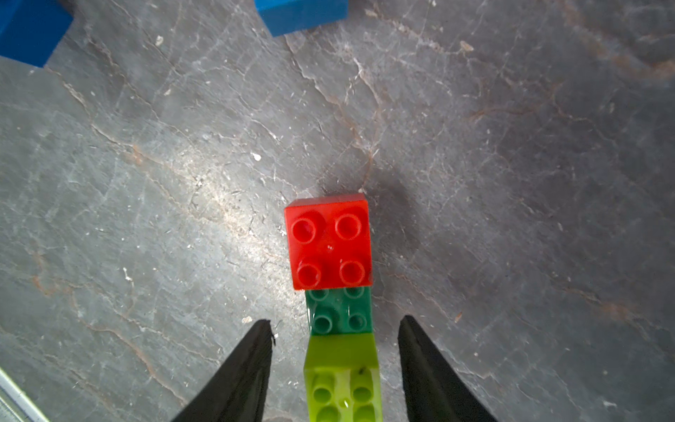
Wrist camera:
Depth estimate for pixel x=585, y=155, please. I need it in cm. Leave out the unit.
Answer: 11.6
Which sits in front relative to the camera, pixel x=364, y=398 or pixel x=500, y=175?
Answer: pixel x=364, y=398
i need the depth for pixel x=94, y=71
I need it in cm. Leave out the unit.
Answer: 12.3
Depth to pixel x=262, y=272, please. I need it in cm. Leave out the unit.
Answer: 13.5
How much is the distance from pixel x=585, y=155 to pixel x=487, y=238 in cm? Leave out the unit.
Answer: 5.9
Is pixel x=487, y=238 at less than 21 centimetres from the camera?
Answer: Yes.
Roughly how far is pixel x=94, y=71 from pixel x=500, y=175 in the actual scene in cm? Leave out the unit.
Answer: 21.5
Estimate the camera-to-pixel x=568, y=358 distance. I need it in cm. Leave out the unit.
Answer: 13.3
